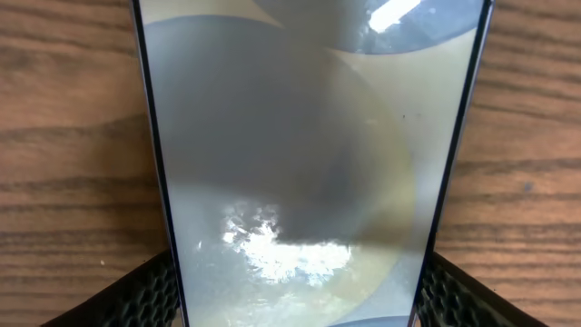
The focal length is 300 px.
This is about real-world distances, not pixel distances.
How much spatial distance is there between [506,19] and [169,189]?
92 millimetres

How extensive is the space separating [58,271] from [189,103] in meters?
0.082

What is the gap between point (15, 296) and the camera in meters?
0.104

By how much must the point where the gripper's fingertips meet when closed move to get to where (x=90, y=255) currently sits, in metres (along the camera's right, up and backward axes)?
(-0.066, 0.003, -0.001)

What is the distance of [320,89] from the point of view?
0.223ft

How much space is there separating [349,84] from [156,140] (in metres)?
0.048

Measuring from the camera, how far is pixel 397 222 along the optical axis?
3.14 inches

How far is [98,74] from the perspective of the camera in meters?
0.074

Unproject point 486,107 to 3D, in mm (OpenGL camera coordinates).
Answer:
(51, 15, -77)

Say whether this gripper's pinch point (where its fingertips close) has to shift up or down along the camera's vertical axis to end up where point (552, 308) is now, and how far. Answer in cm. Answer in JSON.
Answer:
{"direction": "down", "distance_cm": 1.7}

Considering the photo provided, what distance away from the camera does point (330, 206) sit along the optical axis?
7.8 cm

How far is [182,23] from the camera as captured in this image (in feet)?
0.206

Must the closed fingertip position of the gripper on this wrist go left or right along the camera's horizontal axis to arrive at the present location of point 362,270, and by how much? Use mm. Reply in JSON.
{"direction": "right", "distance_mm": 21}

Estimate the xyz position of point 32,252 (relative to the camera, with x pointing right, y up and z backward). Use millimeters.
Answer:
(-86, -29, -97)

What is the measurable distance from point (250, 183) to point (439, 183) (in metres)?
0.049

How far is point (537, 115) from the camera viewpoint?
77mm

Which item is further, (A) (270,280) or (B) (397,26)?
(A) (270,280)

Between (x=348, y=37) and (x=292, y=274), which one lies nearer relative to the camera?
(x=348, y=37)

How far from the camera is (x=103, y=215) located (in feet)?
0.296

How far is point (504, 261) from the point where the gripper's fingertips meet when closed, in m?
0.071

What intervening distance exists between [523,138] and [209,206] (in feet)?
0.285

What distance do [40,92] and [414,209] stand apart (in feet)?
0.338

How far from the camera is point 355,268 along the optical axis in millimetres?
84

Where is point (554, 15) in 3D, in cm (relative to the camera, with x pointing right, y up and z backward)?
(6.2, 3.5, -6.9)
